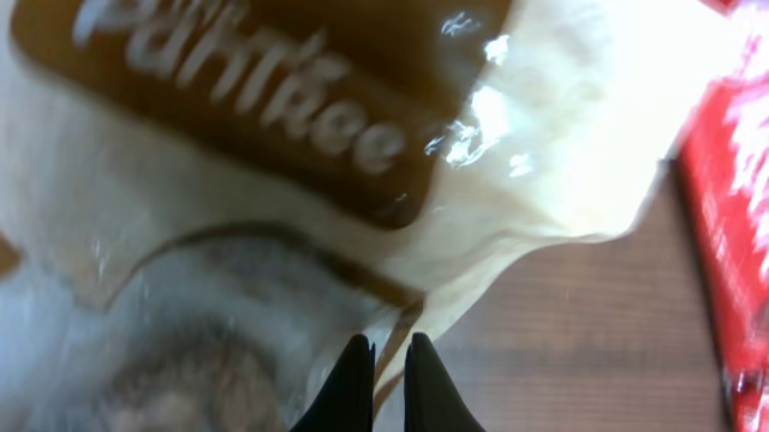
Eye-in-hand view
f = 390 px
the red packet approach depth from the gripper tips ... 16 millimetres.
the red packet lateral displacement relative to the gripper ... 80 millimetres to the right.
sensor-to-beige plastic snack pouch distance ... 92 millimetres.
horizontal and vertical fingertip correction for the beige plastic snack pouch ... 12 millimetres to the right and 48 millimetres up.
the red packet vertical misalignment, end effector frame ... 46 millimetres up.
